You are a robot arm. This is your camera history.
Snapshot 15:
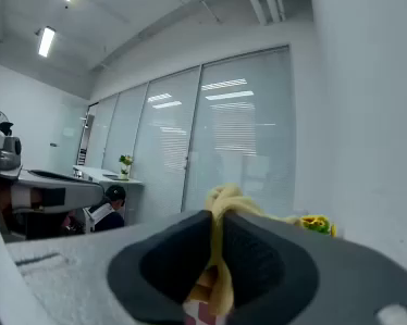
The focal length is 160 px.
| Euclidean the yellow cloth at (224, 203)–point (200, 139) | 1.66 metres |
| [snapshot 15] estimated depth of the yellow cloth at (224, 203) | 0.12 metres |
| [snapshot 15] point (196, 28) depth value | 1.98 metres |
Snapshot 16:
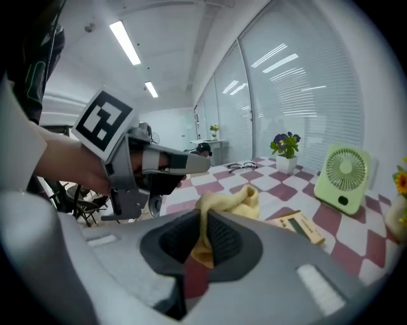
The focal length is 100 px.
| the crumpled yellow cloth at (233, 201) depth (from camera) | 0.11 metres |
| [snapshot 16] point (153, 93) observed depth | 2.99 metres |
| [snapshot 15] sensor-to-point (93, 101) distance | 3.88 metres |
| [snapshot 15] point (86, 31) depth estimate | 2.40 metres |
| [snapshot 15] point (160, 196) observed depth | 2.01 metres |
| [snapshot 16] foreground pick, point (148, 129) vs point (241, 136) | point (148, 129) |
